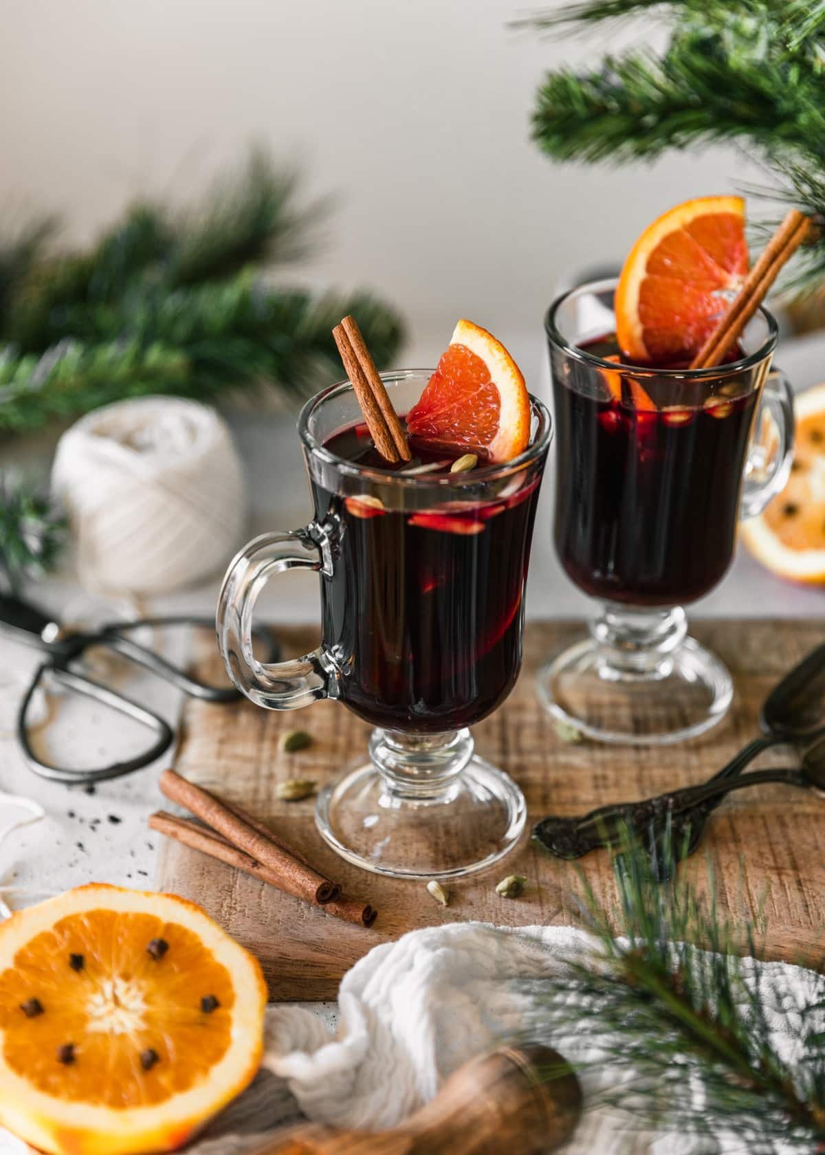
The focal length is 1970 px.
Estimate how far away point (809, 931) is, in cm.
55.8
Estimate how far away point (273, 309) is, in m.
0.80
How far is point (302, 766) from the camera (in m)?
0.63
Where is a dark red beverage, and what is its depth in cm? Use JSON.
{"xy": [427, 592], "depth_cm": 53.7}
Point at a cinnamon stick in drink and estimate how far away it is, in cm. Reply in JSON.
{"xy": [755, 289], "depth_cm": 57.7}
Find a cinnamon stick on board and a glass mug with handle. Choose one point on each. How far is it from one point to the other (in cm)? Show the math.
Cinnamon stick on board: at (246, 863), depth ≈ 57.7 cm
Glass mug with handle: at (401, 636), depth ≈ 54.5 cm
Offset in the image plane ≈ 8.1 cm
Depth offset = 57.7 − 54.5 = 3.2 cm
Total distance = √(offset in the image plane² + depth offset²) = √(8.1² + 3.2²) = 8.7 cm
